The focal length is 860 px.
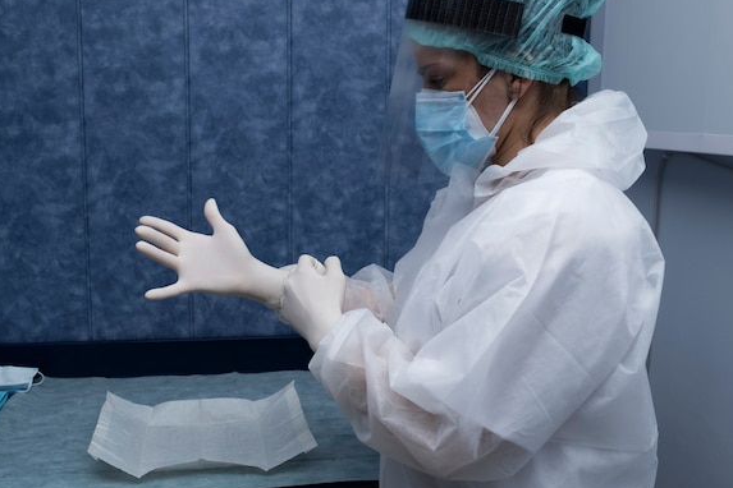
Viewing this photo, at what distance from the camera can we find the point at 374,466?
1.43 m

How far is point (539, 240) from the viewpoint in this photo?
1.01m

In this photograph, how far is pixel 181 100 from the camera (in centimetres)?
184

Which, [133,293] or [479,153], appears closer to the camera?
[479,153]

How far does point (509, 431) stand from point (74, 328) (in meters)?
1.19

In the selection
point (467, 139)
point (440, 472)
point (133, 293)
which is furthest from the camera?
point (133, 293)

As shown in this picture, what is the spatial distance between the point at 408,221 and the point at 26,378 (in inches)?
34.6

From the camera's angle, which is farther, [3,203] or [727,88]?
[3,203]

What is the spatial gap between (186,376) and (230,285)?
66cm

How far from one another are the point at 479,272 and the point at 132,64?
1.07 metres

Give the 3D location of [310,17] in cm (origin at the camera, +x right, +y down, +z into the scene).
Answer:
(-12, -49, 186)

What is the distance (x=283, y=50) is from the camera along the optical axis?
1861mm

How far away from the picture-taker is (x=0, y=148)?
1785 mm

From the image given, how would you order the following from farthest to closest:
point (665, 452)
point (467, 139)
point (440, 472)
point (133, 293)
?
1. point (133, 293)
2. point (665, 452)
3. point (467, 139)
4. point (440, 472)

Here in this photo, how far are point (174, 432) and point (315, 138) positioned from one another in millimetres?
718

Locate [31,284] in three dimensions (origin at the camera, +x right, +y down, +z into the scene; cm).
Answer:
(-71, 9, 184)

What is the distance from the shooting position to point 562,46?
1.20m

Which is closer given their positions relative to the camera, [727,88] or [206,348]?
[727,88]

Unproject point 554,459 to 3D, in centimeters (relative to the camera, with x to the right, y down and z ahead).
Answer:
(24, 27, 108)

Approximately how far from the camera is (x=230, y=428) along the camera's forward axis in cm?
153

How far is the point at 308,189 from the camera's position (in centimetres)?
191

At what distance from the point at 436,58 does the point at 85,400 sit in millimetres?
995

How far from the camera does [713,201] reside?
4.74 feet
